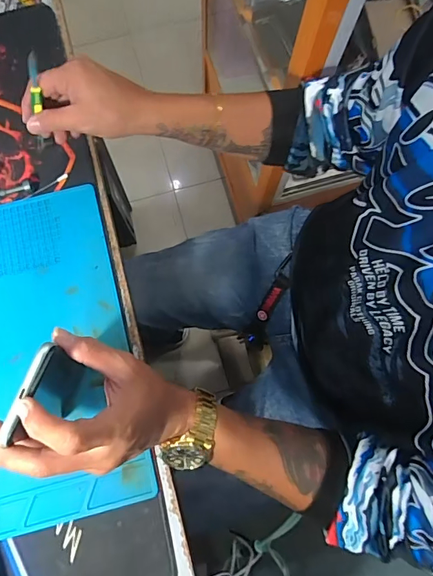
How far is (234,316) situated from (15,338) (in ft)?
1.033

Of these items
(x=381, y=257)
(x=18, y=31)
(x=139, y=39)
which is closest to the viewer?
(x=381, y=257)

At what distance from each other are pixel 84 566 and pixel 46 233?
1.103 feet

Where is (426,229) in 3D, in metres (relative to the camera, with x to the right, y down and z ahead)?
(0.155, -0.044, 0.313)

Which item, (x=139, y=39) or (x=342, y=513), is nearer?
(x=342, y=513)

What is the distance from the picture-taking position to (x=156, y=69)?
146.1 centimetres

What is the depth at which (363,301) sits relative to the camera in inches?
15.50

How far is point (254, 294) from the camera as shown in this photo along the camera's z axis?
618mm

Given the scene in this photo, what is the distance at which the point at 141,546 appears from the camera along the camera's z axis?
15.69 inches

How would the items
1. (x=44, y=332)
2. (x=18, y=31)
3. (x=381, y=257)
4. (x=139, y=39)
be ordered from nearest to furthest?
(x=381, y=257), (x=44, y=332), (x=18, y=31), (x=139, y=39)

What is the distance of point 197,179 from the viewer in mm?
1246

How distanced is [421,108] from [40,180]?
0.399 m

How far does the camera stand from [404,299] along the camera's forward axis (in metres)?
0.340

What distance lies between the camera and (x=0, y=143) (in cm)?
48.9

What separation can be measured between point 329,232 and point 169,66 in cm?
126.2

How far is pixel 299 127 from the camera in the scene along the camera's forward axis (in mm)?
441

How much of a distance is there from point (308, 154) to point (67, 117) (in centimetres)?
26.2

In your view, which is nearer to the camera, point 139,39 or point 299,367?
point 299,367

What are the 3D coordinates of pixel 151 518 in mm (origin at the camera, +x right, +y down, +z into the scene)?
(-62, 218, 404)

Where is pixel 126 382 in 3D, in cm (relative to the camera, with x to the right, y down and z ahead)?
(-7.0, 7.3, 32.5)

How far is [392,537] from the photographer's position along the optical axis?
36.7 centimetres

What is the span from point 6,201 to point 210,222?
2.669ft

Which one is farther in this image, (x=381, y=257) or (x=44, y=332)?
(x=44, y=332)
